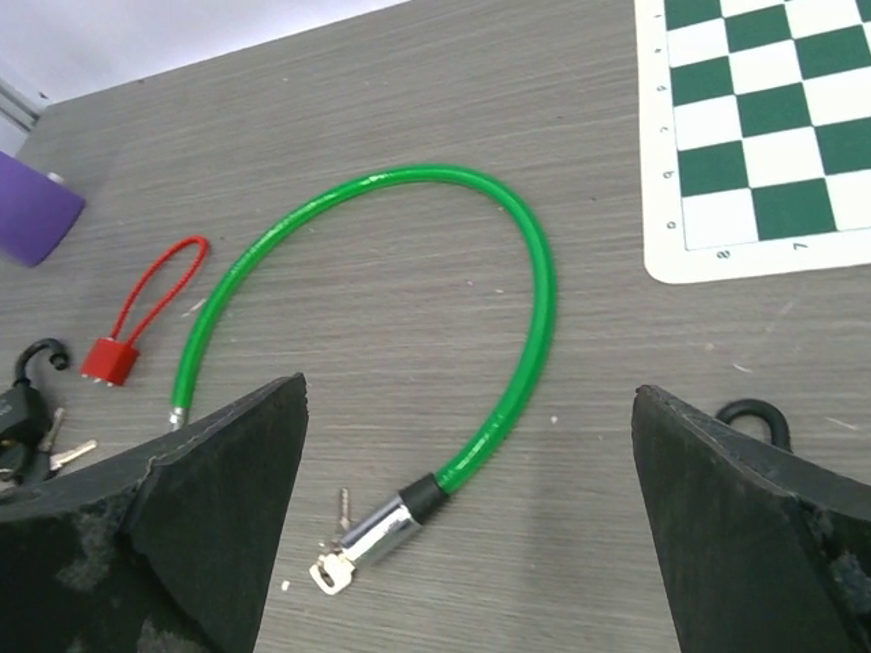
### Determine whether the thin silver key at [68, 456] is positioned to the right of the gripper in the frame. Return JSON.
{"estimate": false}

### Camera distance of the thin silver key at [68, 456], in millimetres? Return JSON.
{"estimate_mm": 432}

